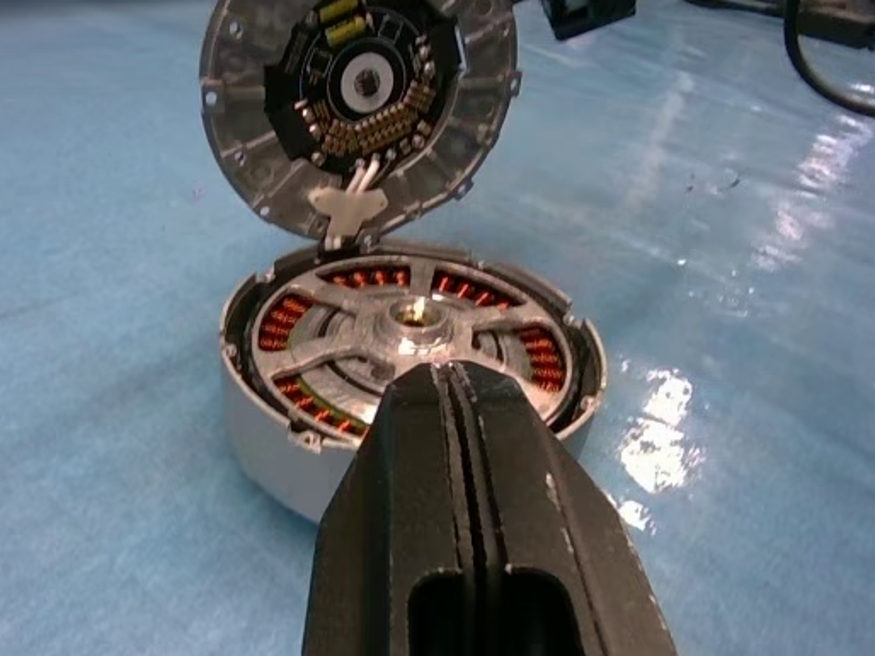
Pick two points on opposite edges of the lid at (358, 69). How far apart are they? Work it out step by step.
Real span ≈ 8.4 cm
Endpoints: (208, 137), (510, 2)
Span in the image = √((510 - 208)² + (137 - 2)²) = 331 px
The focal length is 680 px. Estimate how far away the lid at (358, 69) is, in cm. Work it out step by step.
Depth = focal length · real span / span in the image = 680 · 8.4 / 331 = 17.3 cm
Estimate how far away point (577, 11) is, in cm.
20.0
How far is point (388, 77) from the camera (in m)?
0.176
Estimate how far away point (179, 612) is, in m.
0.138
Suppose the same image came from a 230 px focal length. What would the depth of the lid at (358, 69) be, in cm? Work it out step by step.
Depth = focal length · real span / span in the image = 230 · 8.4 / 331 = 5.8 cm
